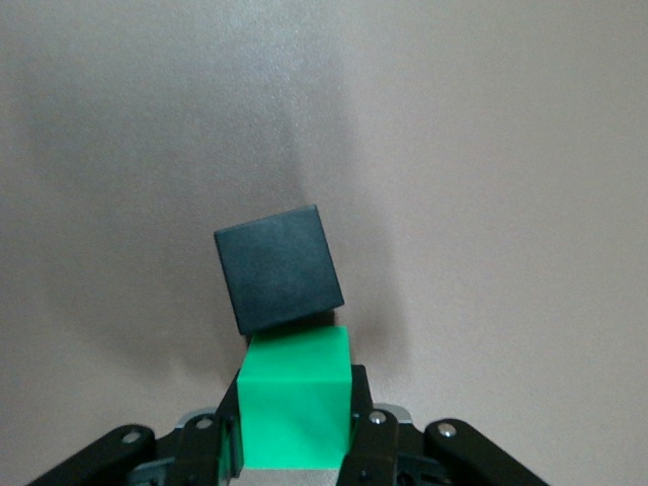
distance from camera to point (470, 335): 7 inches
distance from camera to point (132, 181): 6 inches
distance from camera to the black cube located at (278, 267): 5 inches
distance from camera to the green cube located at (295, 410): 5 inches
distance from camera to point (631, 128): 7 inches
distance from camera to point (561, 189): 7 inches
